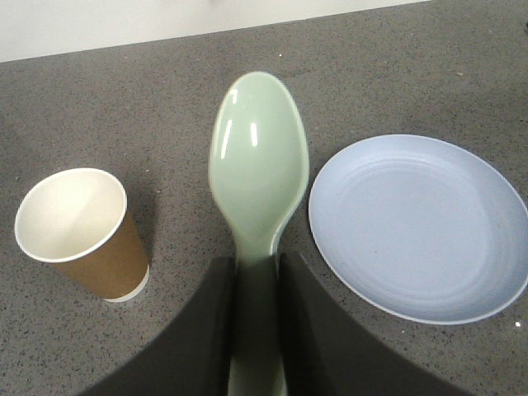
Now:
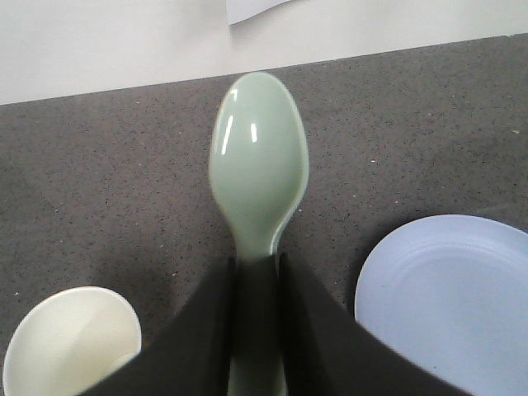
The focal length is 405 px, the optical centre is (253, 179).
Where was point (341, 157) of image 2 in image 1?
[306, 98]
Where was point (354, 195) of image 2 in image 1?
[316, 128]
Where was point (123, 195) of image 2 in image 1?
[113, 131]
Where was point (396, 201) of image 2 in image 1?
[351, 131]
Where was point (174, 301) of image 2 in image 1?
[158, 211]
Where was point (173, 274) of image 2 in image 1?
[158, 191]
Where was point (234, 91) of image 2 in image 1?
moved
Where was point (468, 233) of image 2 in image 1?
[409, 151]
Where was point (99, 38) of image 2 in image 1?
out of view
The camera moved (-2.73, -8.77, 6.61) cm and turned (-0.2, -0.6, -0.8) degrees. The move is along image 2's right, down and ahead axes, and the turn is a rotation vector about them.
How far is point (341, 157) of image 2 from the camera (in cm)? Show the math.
Match in image 1: (306, 98)
Lens distortion: small
Corrected for the turn = (306, 98) rotated by (0.2, 0.6, 0.8) degrees = (311, 97)
Shift in y = 97 - 157 = -60 px
Pixels from centre = 97 - 179 = -82 px
Depth = (focal length * move down - pixels from centre * move ahead) / shift = (405 * (-8.77) - (-82) * 6.61) / (-60) = (-3551.85 - (-542.02)) / (-60) = -3009.83 / (-60) = 50.2 cm
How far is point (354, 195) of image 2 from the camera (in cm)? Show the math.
Match in image 1: (316, 128)
Lens distortion: small
Corrected for the turn = (316, 128) rotated by (0.2, 0.6, 0.8) degrees = (321, 127)
Shift in y = 127 - 195 = -68 px
Pixels from centre = 127 - 179 = -52 px
Depth = (focal length * move down - pixels from centre * move ahead) / shift = (405 * (-8.77) - (-52) * 6.61) / (-68) = (-3551.85 - (-343.72)) / (-68) = -3208.13 / (-68) = 47.2 cm
